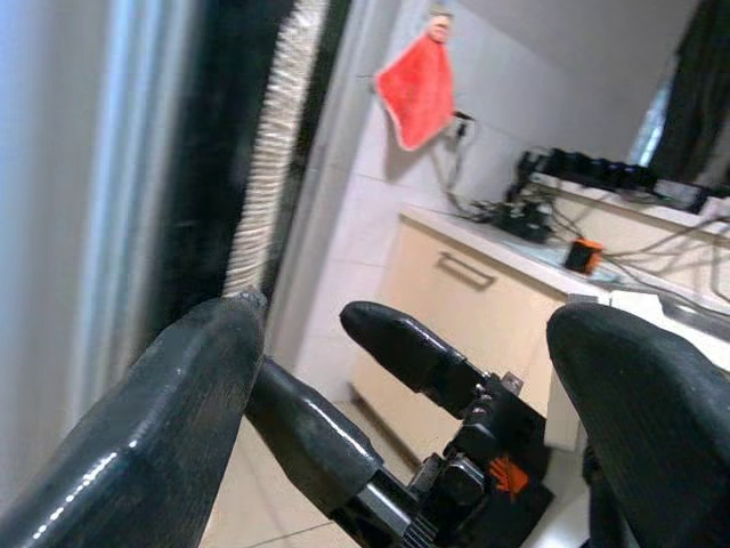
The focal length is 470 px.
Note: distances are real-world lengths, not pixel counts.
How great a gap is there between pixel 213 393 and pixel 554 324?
73 millimetres

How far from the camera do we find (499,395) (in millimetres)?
189

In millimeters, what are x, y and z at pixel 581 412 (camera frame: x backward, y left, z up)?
(-93, -43, -27)

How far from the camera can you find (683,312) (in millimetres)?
932

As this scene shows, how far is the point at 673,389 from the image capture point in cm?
6.7

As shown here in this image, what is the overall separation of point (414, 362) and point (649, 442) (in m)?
0.146

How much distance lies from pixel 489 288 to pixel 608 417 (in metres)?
0.967

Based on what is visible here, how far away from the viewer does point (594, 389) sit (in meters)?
0.086

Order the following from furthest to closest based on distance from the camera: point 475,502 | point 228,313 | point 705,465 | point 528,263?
point 528,263 > point 475,502 > point 228,313 > point 705,465

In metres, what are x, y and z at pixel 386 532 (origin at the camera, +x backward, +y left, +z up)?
(-0.143, -0.006, -0.077)

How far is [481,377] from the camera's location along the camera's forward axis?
21.0 centimetres

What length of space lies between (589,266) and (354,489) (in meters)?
1.010

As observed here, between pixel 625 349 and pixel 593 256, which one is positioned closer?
pixel 625 349

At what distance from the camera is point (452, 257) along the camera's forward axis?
1.091m

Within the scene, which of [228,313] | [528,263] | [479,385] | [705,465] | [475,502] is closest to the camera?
[705,465]

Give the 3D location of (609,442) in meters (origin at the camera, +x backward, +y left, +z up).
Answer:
(-0.082, -0.043, -0.029)

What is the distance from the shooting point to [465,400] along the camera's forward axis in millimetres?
210

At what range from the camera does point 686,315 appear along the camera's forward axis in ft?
2.994

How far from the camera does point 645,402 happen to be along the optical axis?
72 millimetres

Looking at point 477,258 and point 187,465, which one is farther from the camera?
point 477,258

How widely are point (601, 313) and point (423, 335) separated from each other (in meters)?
0.125
